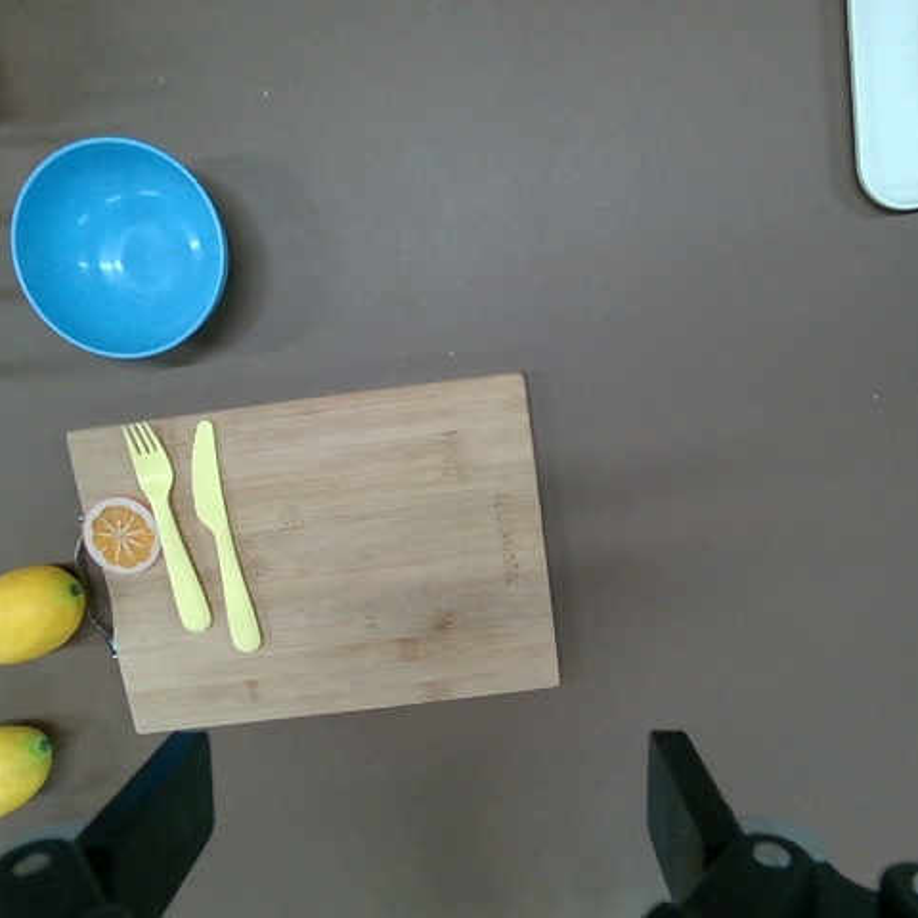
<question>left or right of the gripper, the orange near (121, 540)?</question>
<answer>The side of the gripper that the orange near (121, 540) is on is the left.</answer>
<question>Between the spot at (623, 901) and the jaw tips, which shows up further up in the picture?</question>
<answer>In the picture, the jaw tips appear further up.</answer>
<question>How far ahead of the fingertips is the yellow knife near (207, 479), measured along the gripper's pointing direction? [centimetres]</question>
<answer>Ignoring sideways offset, the yellow knife near (207, 479) is ahead of the fingertips along the gripper's axis by 37.0cm.</answer>
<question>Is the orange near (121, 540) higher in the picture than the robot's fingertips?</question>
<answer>Yes.</answer>
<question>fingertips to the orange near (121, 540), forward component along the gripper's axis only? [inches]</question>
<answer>The along-axis distance from the fingertips to the orange near (121, 540) works out to 14.6in.</answer>
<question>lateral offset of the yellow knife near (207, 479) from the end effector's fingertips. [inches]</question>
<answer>Lining my fingers up with the yellow knife near (207, 479) takes a sideways move of 7.3in to the left.</answer>
